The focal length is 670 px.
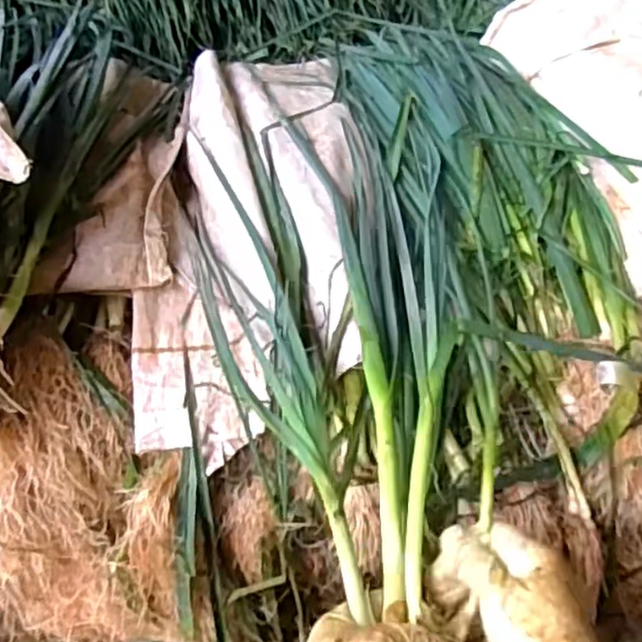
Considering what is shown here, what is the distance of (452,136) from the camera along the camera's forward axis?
0.78 meters

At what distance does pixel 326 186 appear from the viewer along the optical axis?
0.75 metres

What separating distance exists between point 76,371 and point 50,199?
0.18m

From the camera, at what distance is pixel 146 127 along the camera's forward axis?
2.793 feet

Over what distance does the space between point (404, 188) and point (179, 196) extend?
272 mm

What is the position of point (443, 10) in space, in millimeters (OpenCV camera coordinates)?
(224, -568, 1166)

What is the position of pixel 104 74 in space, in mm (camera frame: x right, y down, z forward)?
(-277, -315, 829)

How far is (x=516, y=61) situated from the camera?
0.89m

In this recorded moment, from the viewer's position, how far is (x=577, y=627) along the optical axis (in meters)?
0.38

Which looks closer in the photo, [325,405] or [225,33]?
[325,405]

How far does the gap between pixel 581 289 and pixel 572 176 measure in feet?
0.50

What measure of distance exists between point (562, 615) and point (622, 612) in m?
0.29

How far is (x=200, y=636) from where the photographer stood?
2.257ft

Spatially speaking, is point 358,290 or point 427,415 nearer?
point 427,415

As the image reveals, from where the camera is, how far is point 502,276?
0.70 meters

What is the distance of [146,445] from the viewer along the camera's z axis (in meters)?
0.62

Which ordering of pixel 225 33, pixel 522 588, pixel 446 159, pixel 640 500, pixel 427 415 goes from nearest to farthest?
pixel 522 588 < pixel 427 415 < pixel 640 500 < pixel 446 159 < pixel 225 33

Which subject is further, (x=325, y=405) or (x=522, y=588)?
(x=325, y=405)

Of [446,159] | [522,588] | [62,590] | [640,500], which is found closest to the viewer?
[522,588]

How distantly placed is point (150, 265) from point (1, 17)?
466mm

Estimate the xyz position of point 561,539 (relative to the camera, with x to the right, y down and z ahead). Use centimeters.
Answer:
(20.5, 18.3, 58.8)

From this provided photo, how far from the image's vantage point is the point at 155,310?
2.265 feet

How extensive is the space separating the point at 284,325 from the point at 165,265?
0.548 ft
